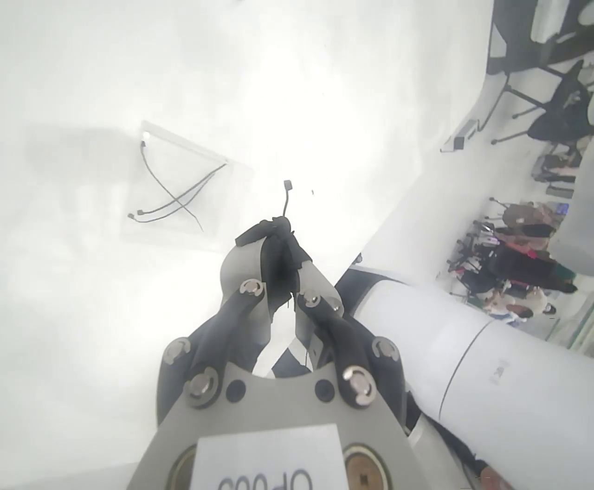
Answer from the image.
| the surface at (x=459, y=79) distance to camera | 42.4 centimeters. |
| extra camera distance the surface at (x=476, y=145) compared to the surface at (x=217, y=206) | 201.3 centimeters. |
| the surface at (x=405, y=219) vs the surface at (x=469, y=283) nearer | The surface at (x=405, y=219). |
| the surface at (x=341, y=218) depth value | 37.4 centimeters. |
